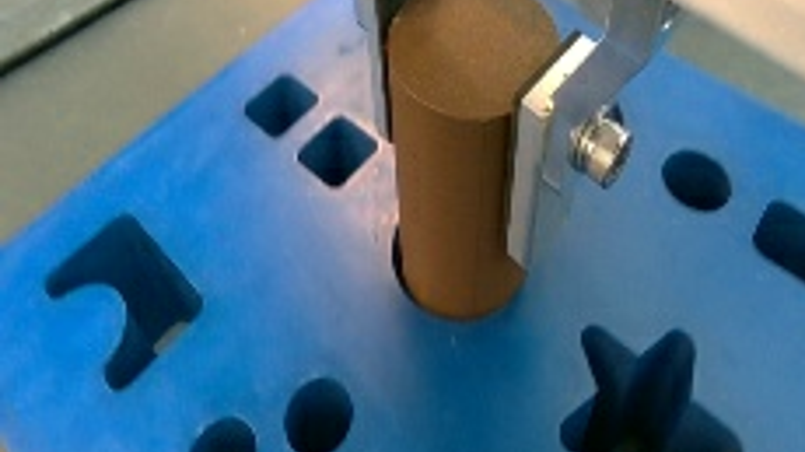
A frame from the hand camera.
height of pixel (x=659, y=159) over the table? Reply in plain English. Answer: Its height is 5.0 centimeters.
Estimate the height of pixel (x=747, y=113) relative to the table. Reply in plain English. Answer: It's 5.1 centimeters up.
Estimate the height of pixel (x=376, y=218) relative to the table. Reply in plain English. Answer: It's 5.0 centimeters up.
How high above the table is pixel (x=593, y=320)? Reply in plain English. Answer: It's 5.0 centimeters up.
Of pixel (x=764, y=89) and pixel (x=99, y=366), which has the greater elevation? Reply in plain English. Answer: It's pixel (x=99, y=366).
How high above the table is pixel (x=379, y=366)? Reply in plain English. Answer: It's 5.0 centimeters up.
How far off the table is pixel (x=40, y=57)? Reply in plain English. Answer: It's 0.0 centimeters up.
